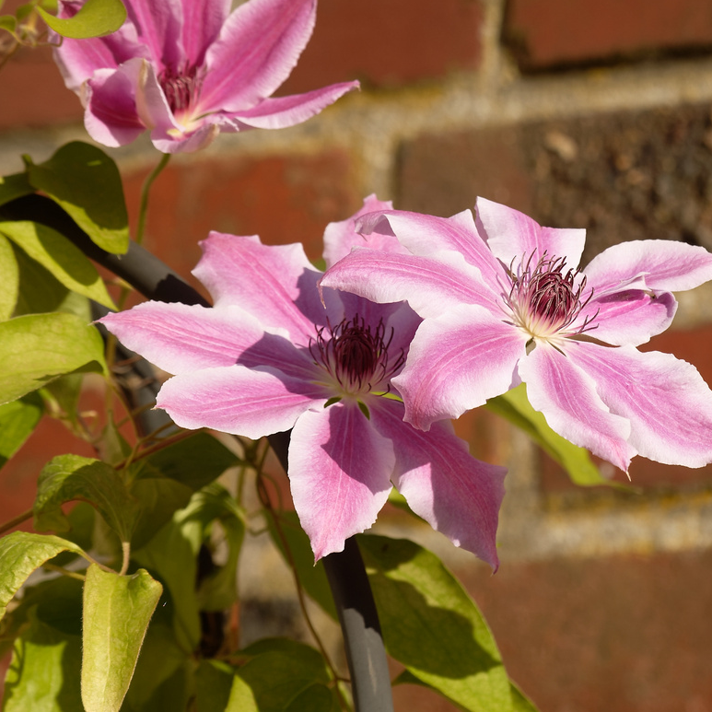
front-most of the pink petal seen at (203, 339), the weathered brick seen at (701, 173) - the pink petal
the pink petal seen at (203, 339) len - 6.6 centimetres
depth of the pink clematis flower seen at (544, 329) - 54.2 centimetres
